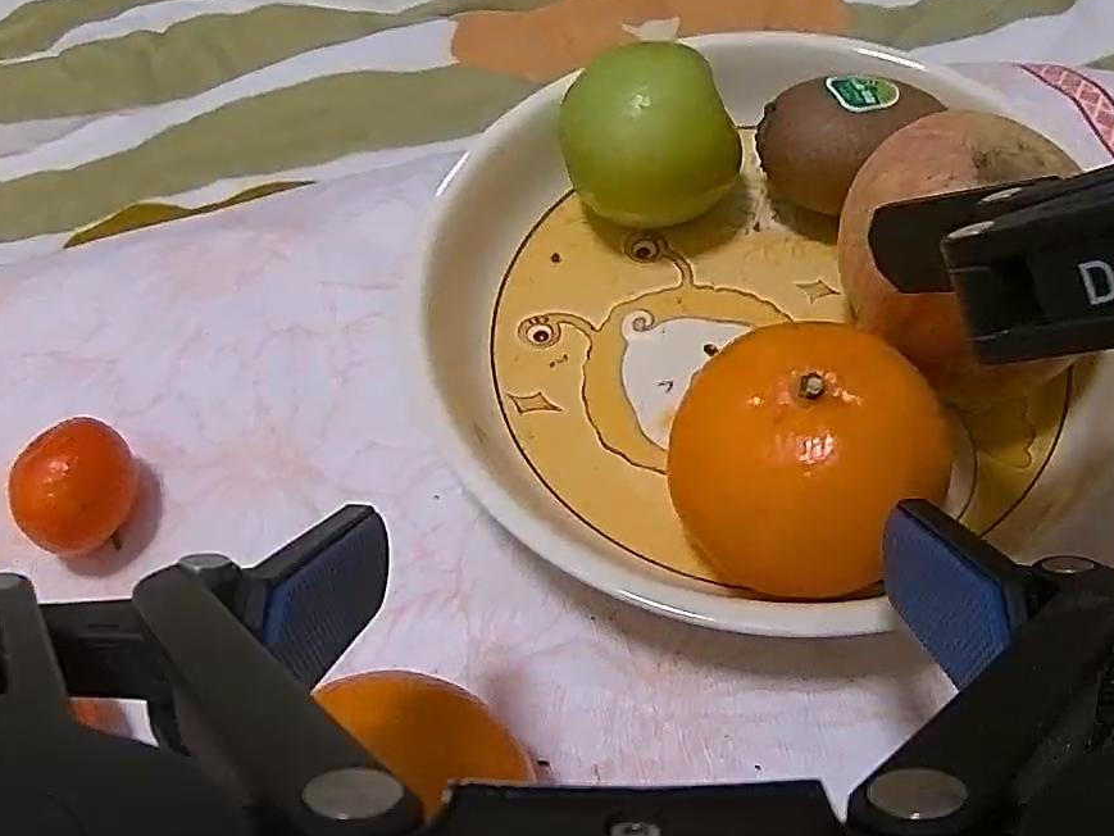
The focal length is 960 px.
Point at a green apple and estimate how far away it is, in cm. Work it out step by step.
Location: (649, 131)
Endpoints: (619, 46), (676, 224)
Size in the image = sqrt((676 - 619)^2 + (224 - 46)^2) = 187 px
Actual size ≈ 5.4 cm
Distance = focal length * actual size / size in the image = 960 * 5.4 / 187 = 27.7 cm
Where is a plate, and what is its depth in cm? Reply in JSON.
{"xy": [462, 360], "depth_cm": 24.3}
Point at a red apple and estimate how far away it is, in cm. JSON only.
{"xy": [940, 164], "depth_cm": 21.0}
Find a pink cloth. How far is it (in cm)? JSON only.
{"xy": [242, 336], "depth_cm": 27.6}
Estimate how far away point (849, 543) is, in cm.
18.5
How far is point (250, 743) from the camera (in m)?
0.068
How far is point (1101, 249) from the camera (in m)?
0.121
